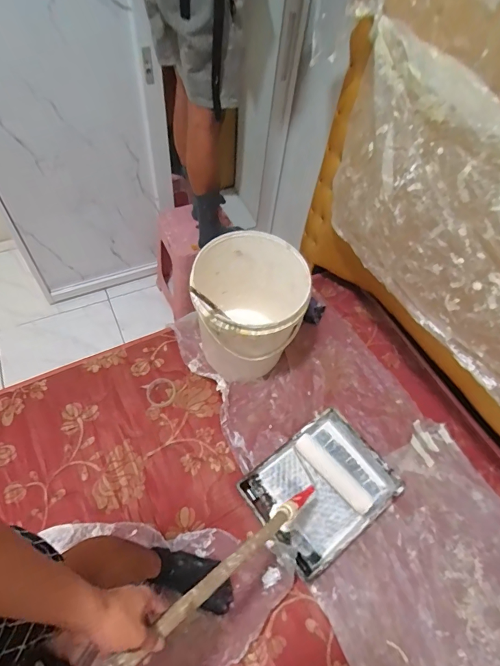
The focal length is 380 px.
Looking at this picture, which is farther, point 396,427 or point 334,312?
point 334,312

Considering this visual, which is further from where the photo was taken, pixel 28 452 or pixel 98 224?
pixel 98 224

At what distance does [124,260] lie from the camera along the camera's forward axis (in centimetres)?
175.3

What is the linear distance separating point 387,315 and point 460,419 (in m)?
0.412

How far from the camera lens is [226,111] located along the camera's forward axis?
110.0 centimetres

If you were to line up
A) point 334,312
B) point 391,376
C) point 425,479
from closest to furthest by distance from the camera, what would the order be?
point 425,479, point 391,376, point 334,312

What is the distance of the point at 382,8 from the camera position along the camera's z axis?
74.6 centimetres

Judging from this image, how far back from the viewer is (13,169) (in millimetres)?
1281

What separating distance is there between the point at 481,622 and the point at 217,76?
57.90 inches

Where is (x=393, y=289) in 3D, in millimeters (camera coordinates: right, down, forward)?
(350, -107, 937)

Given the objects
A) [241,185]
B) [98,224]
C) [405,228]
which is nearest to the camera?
[405,228]

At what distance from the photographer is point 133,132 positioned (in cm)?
136.2

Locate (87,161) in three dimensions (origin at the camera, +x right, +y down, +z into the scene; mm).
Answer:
(-576, -608, 1357)

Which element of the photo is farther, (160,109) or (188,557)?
(160,109)

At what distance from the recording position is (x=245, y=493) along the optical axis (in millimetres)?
973

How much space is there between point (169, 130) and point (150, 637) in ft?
4.756

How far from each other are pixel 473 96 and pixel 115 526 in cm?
120.8

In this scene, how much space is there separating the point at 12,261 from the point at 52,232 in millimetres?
322

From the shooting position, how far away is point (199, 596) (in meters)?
0.561

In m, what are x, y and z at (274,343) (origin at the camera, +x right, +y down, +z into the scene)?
(0.066, 0.029, 1.035)

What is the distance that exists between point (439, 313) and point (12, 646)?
910 millimetres

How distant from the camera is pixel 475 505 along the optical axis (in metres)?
1.000

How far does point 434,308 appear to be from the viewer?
84.2 centimetres
